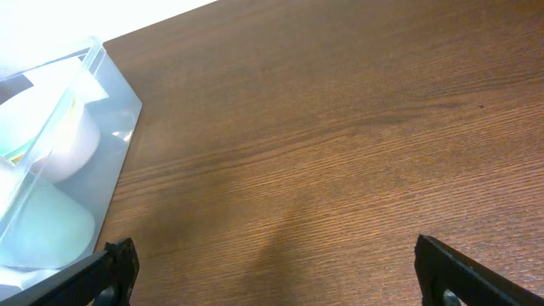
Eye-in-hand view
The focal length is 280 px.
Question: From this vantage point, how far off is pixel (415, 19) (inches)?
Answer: Around 13.4 inches.

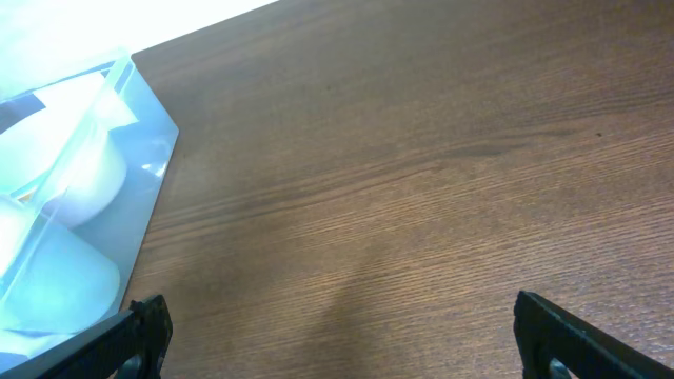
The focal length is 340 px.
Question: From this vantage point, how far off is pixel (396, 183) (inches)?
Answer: Around 10.3 inches.

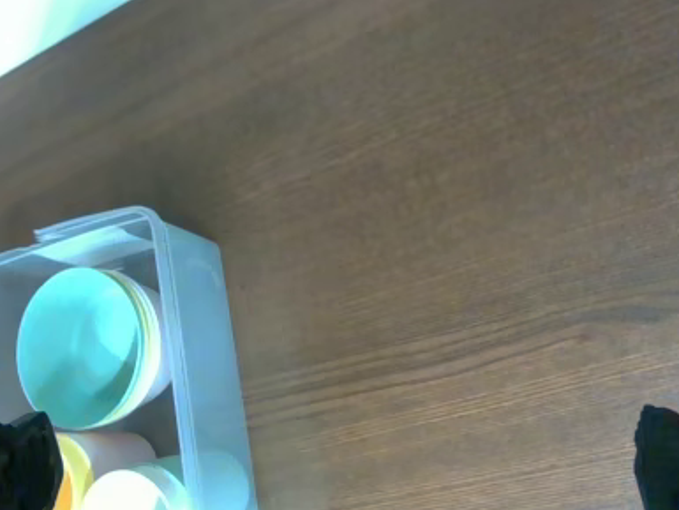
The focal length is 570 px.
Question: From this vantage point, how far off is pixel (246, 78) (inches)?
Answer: Around 19.3 inches.

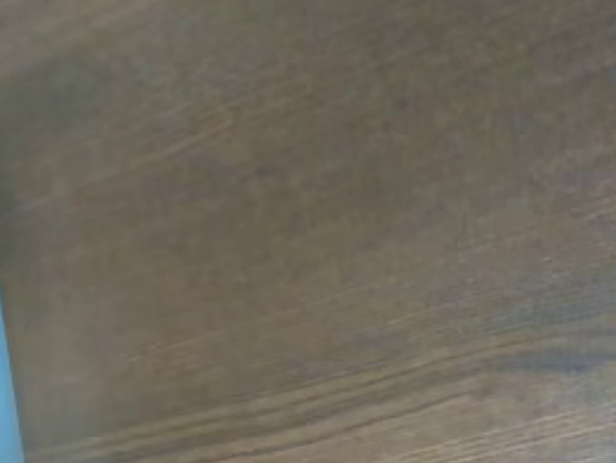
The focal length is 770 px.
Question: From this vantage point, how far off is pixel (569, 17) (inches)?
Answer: Around 16.6 inches.

